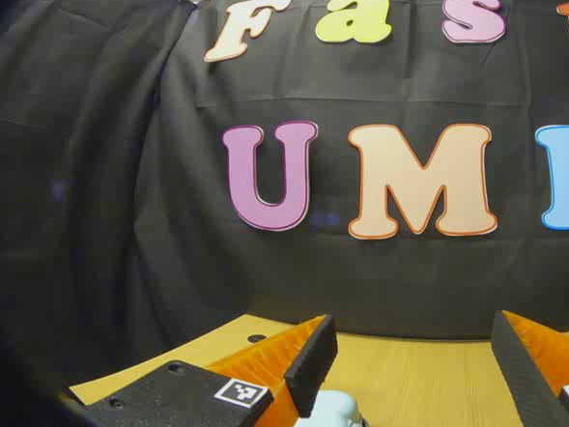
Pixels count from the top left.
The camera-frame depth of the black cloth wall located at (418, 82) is 0.665 m.
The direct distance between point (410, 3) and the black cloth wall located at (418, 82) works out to 0.327 m.
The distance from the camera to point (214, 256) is 0.958 m.
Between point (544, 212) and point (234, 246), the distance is 0.843 m.
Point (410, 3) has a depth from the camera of 0.663 m.
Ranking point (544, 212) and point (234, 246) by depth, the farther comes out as point (234, 246).
